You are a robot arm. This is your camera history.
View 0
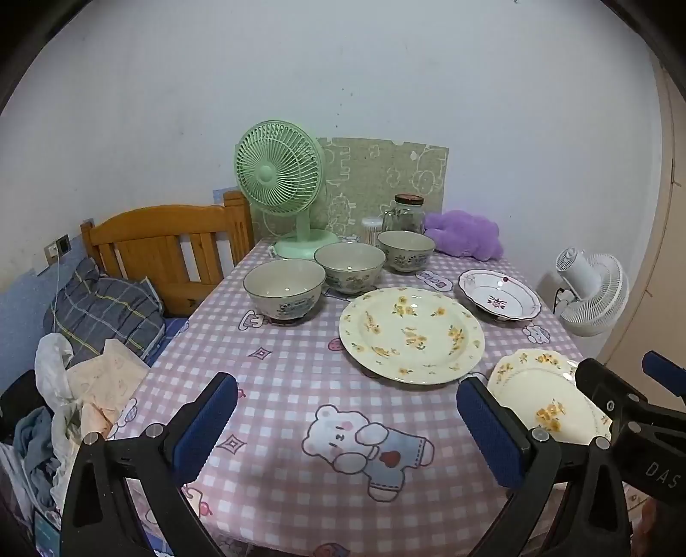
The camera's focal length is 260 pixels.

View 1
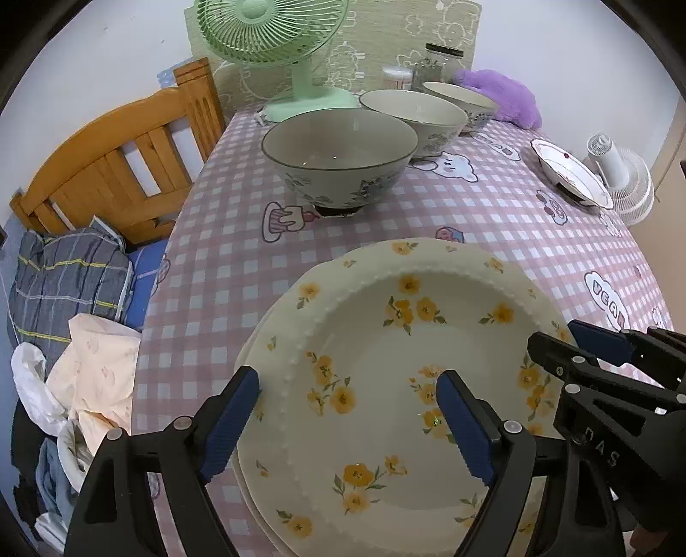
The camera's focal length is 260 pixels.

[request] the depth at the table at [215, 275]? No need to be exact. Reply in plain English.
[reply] Maybe 8 inches.
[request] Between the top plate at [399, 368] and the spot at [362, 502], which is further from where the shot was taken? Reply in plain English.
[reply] The top plate at [399, 368] is further.
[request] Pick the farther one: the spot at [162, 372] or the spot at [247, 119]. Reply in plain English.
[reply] That's the spot at [247, 119].
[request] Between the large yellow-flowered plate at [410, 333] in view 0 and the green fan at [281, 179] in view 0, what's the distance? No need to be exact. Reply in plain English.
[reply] Close to 15 inches.
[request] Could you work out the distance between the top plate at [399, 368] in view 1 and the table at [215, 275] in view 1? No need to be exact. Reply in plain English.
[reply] Looks like 6 inches.
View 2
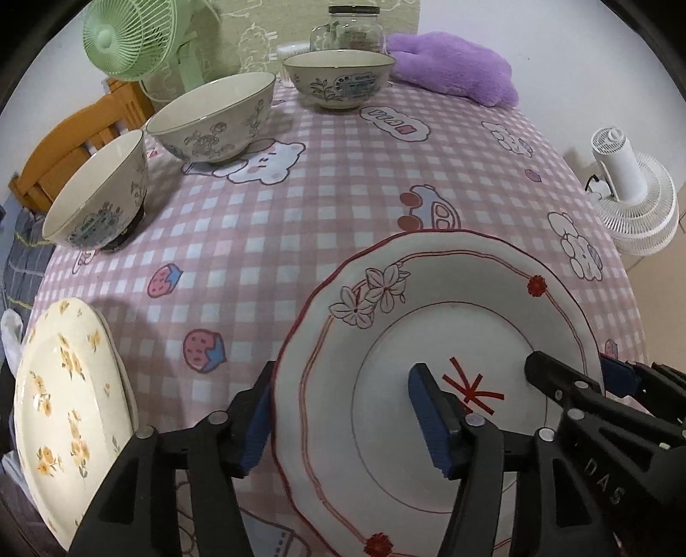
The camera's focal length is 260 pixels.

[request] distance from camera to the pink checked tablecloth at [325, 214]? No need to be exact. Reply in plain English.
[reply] It's roughly 7 inches from the lens.
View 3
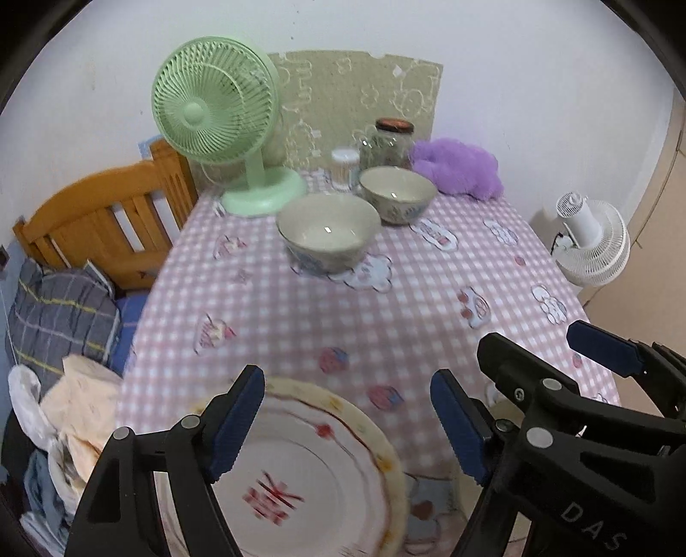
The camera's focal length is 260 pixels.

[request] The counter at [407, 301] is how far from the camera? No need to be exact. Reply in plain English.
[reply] I'd say 13 inches.
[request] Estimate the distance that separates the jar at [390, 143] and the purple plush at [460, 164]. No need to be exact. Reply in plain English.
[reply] The distance is about 6 inches.
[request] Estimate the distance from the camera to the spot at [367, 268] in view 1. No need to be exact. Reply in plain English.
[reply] Around 6 inches.
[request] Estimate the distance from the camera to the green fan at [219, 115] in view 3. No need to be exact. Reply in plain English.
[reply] That's 10 inches.
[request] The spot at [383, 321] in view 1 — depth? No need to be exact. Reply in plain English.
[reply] Roughly 6 inches from the viewpoint.
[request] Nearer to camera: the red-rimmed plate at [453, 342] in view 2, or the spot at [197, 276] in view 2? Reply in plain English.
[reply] The red-rimmed plate at [453, 342] in view 2, I think.
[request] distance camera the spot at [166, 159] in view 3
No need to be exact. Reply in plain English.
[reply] Somewhere near 17 inches.
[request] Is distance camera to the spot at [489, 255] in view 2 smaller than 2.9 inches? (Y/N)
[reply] N
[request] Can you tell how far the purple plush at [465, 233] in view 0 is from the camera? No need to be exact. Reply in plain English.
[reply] The purple plush at [465, 233] in view 0 sits about 24 inches away.
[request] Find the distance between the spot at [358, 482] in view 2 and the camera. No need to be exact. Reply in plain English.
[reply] It's about 4 inches away.
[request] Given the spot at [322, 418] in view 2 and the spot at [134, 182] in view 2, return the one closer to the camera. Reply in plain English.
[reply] The spot at [322, 418] in view 2 is closer to the camera.
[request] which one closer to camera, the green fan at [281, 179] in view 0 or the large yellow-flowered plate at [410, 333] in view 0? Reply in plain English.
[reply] The large yellow-flowered plate, I think.
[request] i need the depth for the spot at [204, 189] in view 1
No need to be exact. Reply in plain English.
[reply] It's about 10 inches away.
